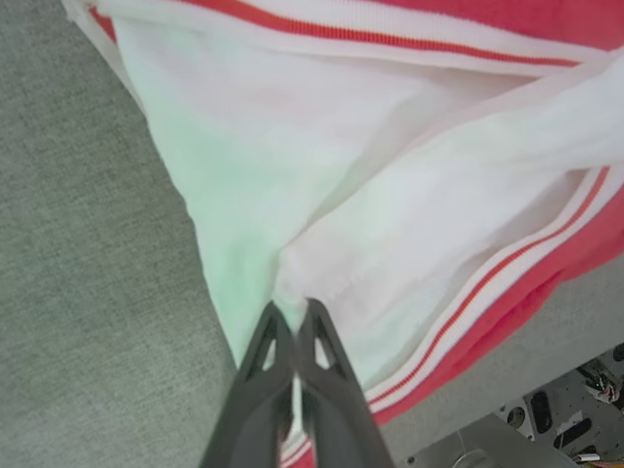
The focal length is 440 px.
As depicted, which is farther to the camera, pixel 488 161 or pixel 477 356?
pixel 477 356

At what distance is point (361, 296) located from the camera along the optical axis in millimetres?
118

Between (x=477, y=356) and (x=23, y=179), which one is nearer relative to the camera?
(x=23, y=179)

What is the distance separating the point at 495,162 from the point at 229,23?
0.239 feet

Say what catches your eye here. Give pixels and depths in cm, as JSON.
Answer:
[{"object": "garment", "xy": [411, 133], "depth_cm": 11.6}]

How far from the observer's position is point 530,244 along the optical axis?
139 mm

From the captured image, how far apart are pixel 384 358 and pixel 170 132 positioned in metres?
0.09

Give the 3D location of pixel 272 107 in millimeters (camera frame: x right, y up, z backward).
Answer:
(-10, 30, -104)

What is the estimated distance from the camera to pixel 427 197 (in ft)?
0.37

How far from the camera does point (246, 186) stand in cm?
10.6

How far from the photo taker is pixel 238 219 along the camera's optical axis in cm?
10.8

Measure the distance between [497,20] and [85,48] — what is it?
11.0 cm

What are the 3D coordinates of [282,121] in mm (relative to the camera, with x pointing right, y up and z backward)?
(-7, 27, -105)

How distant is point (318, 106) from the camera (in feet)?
0.35

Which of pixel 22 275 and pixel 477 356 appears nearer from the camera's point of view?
pixel 22 275

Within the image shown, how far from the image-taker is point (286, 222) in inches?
4.27

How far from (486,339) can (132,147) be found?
0.13 meters

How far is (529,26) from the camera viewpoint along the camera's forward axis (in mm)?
126
